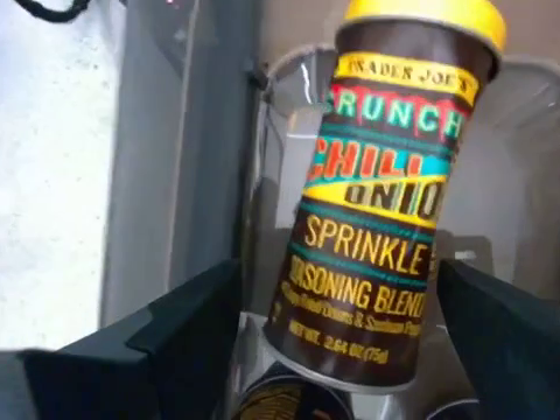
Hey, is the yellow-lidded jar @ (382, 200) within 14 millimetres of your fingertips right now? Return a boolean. False
